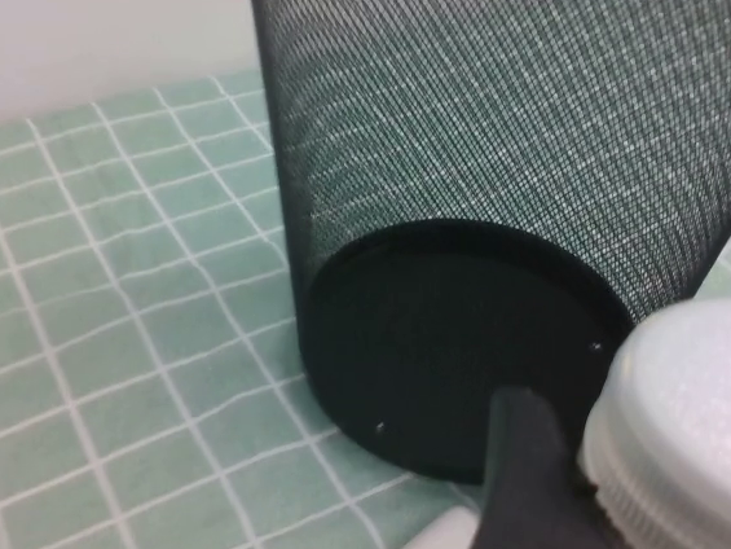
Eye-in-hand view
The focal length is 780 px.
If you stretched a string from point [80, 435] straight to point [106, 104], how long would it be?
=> 30.9 centimetres
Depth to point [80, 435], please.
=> 38.8 centimetres
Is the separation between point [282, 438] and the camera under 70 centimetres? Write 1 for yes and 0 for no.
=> 1
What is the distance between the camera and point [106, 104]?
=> 60.8 centimetres
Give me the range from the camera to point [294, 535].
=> 34.9 centimetres
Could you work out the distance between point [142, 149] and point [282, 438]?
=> 27.4 centimetres
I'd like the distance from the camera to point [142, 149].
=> 56.4 centimetres
